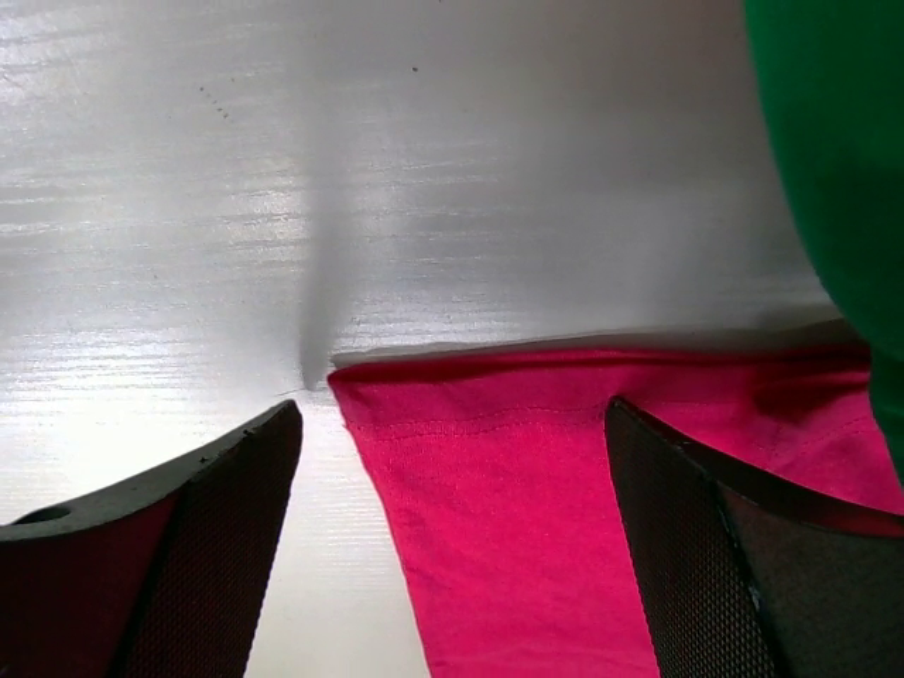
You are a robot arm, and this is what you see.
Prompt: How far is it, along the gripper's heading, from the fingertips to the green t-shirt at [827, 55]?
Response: about 0.7 cm

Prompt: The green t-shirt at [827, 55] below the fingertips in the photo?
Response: no

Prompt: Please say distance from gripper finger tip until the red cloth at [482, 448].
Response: about 2.0 cm

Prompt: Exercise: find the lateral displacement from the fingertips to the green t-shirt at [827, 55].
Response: right: 5.9 cm

